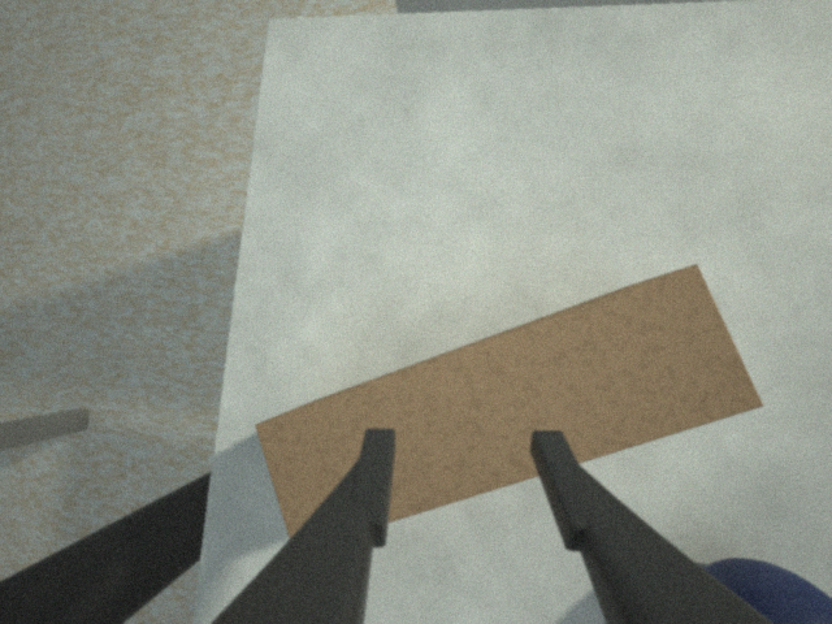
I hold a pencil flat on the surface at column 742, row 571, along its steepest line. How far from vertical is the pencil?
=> 2 degrees
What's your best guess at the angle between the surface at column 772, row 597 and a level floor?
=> 65 degrees
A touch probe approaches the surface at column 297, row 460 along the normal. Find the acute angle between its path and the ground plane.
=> 90 degrees
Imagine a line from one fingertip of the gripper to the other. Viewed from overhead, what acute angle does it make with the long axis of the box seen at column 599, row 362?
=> 21 degrees
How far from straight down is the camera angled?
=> 9 degrees
